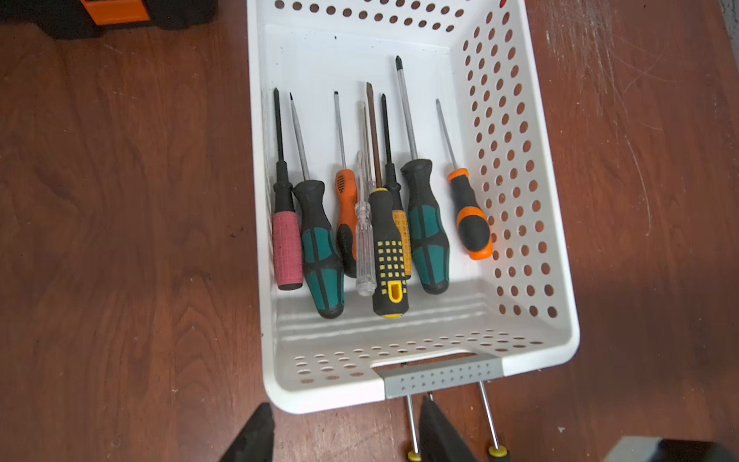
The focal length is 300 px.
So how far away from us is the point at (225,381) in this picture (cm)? 21.5 cm
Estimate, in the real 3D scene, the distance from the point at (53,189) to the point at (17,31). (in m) 0.116 m
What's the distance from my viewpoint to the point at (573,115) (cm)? 36.7 cm
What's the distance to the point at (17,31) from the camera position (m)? 0.211 m
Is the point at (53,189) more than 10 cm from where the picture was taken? yes
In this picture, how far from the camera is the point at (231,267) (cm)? 23.0 cm
